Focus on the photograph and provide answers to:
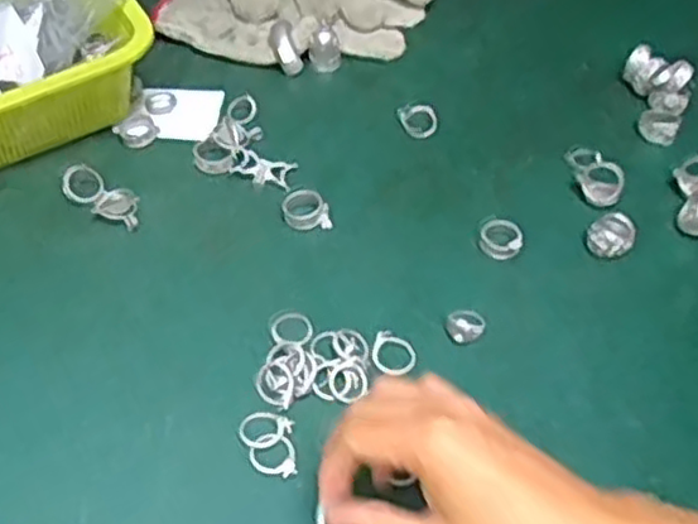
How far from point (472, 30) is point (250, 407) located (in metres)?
0.374

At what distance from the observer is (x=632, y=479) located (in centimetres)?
41.7

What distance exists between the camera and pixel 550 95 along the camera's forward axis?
1.990 feet

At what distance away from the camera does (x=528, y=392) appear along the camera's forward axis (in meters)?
0.446

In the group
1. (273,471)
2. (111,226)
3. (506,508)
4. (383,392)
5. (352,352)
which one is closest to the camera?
(506,508)

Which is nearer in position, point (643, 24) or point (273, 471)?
point (273, 471)

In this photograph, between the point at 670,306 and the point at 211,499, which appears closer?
the point at 211,499

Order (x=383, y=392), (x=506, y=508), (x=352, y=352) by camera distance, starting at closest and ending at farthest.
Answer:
(x=506, y=508)
(x=383, y=392)
(x=352, y=352)

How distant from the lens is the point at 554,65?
24.77 inches

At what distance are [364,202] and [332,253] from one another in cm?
4.7

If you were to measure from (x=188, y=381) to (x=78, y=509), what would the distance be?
3.42 inches

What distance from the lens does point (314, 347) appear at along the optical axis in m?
0.451

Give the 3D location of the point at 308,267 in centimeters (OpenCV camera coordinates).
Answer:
(-2.5, 0.3, 49.7)

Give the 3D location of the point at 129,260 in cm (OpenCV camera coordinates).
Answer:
(-13.5, -0.1, 49.5)

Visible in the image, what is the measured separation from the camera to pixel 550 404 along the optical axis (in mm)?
442

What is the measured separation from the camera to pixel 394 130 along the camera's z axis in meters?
0.579

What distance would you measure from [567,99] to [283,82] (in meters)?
0.203

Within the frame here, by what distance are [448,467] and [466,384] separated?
0.140 meters

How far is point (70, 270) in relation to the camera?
490 millimetres

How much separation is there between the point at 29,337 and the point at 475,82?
35.9cm

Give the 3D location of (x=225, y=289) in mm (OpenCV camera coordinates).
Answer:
(-73, 16, 481)

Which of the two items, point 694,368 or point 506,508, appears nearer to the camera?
point 506,508

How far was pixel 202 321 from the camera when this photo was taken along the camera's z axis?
46.5cm
